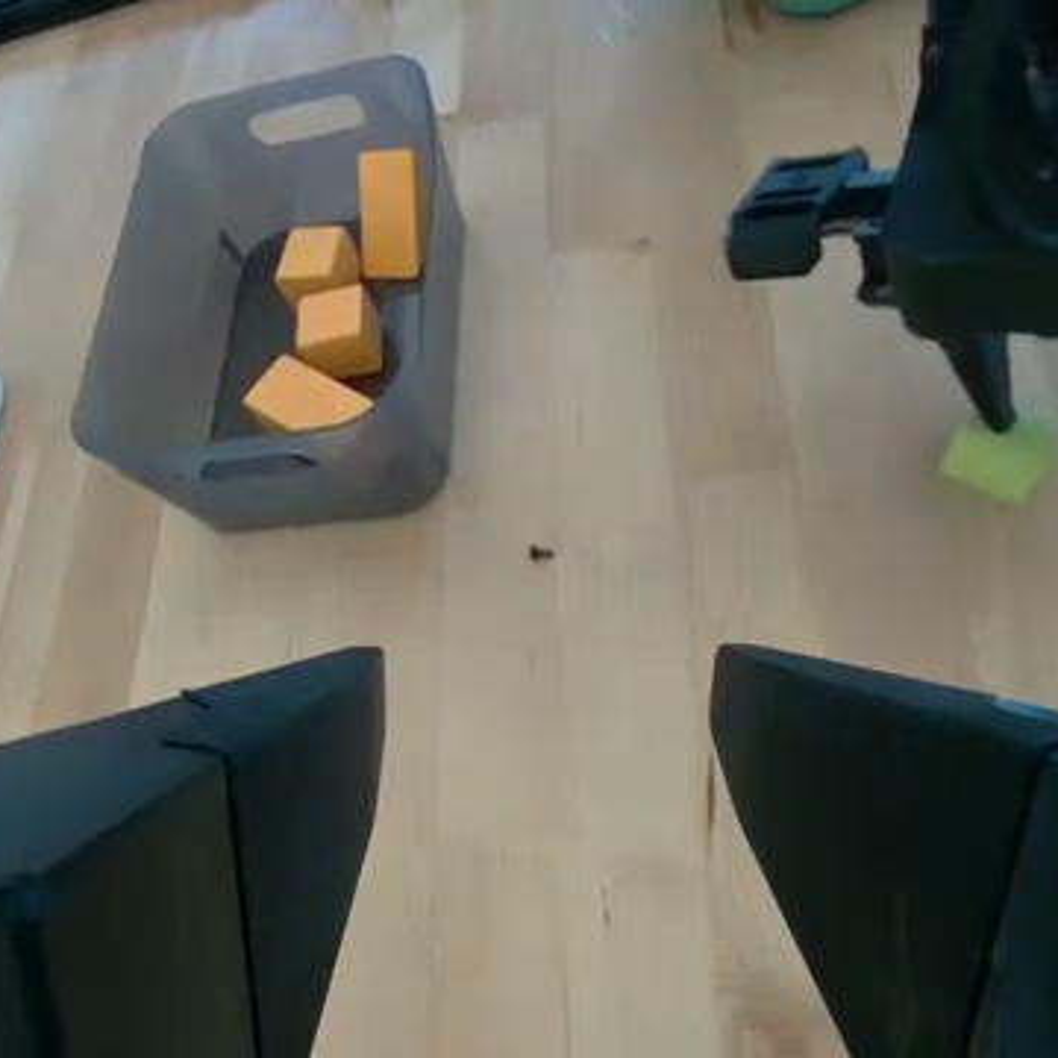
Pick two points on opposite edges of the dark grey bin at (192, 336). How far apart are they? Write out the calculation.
True size ≈ 15.2 cm
Edge pixels: (109, 282), (458, 302)
Apparent size = √((458 - 109)² + (302 - 282)²) = 350 px
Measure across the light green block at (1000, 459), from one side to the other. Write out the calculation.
True size ≈ 2.8 cm
Edge pixels: (987, 495), (1014, 426)
Apparent size = √((1014 - 987)² + (495 - 426)²) = 74 px
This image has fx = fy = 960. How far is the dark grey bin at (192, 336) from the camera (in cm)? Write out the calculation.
Distance = focal length · true size / apparent size = 960 · 15.2 / 350 = 41.7 cm
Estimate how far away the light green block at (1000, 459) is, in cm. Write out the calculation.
Distance = focal length · true size / apparent size = 960 · 2.8 / 74 = 36.3 cm
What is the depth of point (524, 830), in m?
0.332
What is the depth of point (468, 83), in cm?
53.2
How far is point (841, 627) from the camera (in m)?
0.336
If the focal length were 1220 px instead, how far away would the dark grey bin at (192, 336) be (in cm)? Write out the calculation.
Distance = focal length · true size / apparent size = 1220 · 15.2 / 350 = 53.0 cm
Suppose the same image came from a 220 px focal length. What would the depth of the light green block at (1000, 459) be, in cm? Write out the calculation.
Distance = focal length · true size / apparent size = 220 · 2.8 / 74 = 8.3 cm
